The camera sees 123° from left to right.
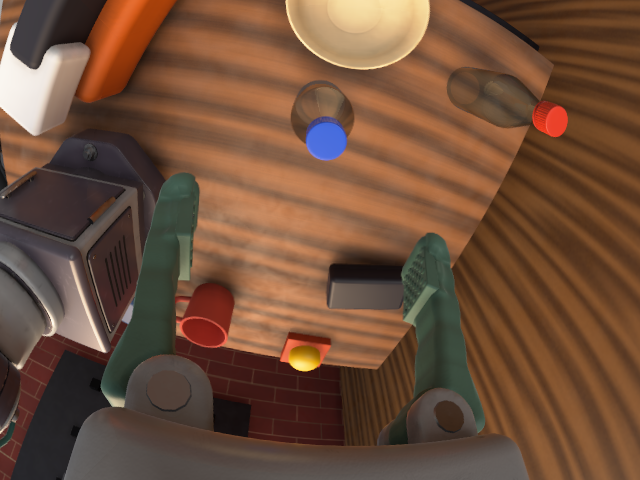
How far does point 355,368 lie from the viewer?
1268mm

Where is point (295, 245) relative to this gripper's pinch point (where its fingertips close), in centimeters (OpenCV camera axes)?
(-3.3, 1.4, 32.7)

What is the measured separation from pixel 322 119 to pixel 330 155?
26mm

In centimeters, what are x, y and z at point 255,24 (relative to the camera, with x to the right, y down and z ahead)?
(-7.6, -25.3, 28.1)

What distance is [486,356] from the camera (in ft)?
1.82

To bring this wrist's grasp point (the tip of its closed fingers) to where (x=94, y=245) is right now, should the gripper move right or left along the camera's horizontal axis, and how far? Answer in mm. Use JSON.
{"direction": "left", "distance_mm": 222}

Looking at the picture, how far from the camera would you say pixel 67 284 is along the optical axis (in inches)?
8.59

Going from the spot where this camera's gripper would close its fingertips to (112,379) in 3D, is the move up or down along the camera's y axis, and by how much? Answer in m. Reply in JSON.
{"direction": "down", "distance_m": 0.034}

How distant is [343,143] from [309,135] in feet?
0.08

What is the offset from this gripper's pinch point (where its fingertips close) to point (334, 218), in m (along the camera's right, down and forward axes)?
(0.026, -0.026, 0.301)

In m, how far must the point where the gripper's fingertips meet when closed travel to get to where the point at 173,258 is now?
0.07

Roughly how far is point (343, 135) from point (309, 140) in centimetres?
2.3

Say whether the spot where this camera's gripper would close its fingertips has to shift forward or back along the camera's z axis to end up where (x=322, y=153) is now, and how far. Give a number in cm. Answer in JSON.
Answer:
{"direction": "forward", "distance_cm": 6.3}

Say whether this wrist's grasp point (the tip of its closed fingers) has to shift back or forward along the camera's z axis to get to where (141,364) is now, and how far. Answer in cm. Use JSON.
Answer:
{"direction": "back", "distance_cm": 8.5}

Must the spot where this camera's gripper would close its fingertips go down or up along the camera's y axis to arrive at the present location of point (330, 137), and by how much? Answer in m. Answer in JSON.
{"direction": "up", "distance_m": 0.063}

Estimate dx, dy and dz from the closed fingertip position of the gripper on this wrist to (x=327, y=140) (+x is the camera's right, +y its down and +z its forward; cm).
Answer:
(1.0, -6.2, 5.8)

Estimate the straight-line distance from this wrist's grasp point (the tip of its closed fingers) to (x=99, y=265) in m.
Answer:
0.26

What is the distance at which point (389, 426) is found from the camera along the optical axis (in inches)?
2.84

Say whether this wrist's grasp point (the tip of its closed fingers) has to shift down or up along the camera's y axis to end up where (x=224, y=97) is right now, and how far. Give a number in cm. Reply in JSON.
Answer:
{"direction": "up", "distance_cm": 17.3}

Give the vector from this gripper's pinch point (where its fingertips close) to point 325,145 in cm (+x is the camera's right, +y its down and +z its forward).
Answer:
(0.9, -5.9, 6.0)
